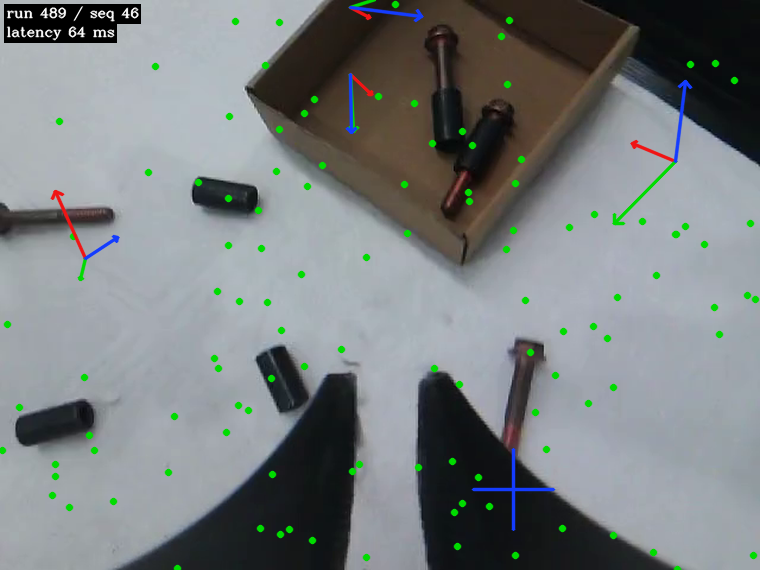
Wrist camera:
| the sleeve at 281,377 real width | 0.017 m |
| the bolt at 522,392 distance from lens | 0.290 m |
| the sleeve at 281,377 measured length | 0.034 m |
